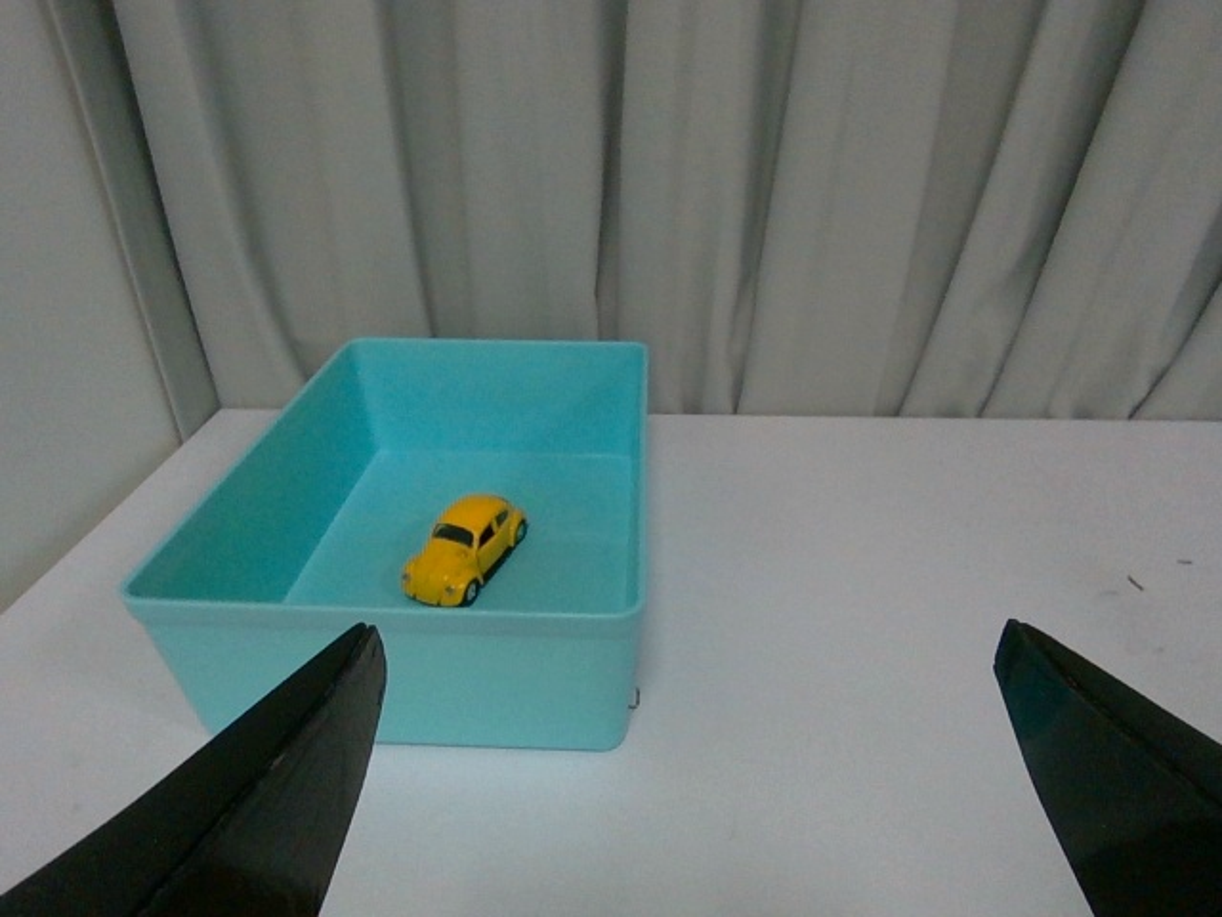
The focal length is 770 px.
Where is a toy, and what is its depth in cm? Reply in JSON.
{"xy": [482, 526], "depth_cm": 47.8}
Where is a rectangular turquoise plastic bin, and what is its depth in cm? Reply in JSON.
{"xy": [294, 549], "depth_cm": 49.0}
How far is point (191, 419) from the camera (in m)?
0.66
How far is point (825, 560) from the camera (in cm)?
54.0
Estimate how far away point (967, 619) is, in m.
0.49
